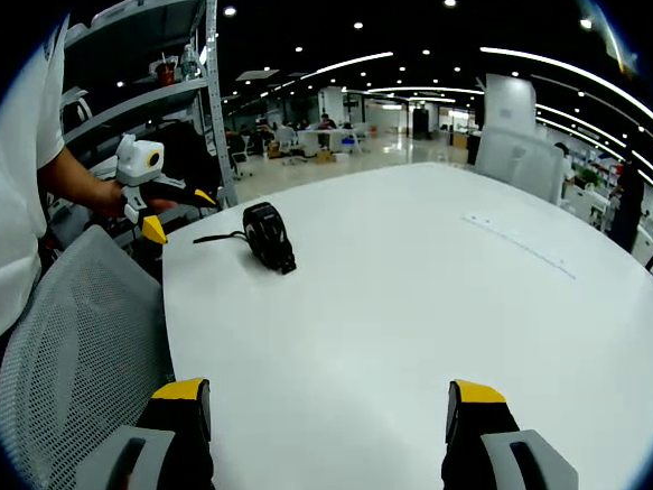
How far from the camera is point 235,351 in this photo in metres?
0.219

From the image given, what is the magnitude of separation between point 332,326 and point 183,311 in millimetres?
213

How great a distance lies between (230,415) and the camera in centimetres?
15.1

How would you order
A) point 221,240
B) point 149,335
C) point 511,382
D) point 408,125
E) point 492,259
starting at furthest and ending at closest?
point 408,125 > point 221,240 > point 492,259 > point 149,335 > point 511,382

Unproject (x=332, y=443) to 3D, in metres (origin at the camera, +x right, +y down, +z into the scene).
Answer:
(0.003, 0.145, 0.129)

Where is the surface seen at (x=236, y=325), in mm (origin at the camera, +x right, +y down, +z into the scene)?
(-107, 94, 255)

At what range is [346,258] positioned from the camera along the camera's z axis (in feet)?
1.171

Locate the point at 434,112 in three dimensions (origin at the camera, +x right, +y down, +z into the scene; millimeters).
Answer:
(2742, -3493, 5021)

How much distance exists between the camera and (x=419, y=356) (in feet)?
0.633

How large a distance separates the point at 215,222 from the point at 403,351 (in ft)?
1.745

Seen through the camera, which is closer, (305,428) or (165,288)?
(305,428)

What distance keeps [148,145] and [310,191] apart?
486mm

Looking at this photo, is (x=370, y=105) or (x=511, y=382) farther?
(x=370, y=105)

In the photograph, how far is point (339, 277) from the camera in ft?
1.048

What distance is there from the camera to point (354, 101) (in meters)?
5.381

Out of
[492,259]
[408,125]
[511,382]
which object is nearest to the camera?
[511,382]

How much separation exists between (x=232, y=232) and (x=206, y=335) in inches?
10.72

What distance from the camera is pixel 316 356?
0.688ft

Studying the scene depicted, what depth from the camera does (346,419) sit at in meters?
0.146

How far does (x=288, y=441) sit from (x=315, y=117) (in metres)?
6.629

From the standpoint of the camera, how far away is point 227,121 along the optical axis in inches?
204.37

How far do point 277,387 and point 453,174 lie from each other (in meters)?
0.915
